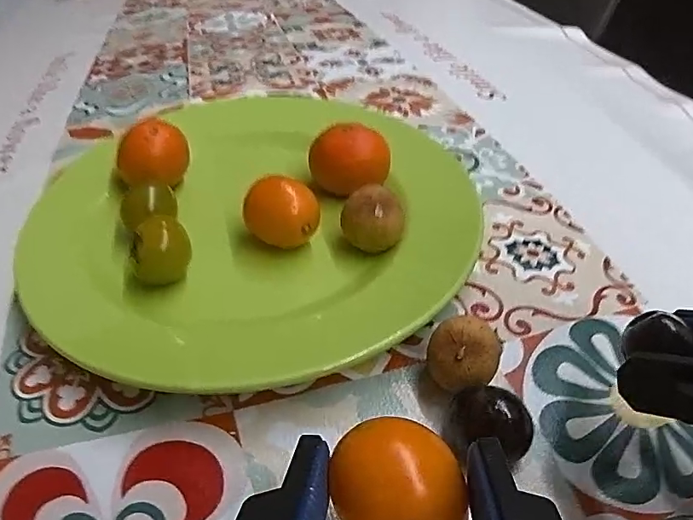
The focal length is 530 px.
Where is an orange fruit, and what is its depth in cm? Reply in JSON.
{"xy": [396, 487], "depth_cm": 10.5}
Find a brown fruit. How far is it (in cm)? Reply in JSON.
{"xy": [463, 349], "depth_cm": 17.3}
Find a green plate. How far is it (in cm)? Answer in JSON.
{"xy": [255, 318], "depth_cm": 19.5}
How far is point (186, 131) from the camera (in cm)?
27.6
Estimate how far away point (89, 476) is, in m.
0.147
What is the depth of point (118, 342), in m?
0.166
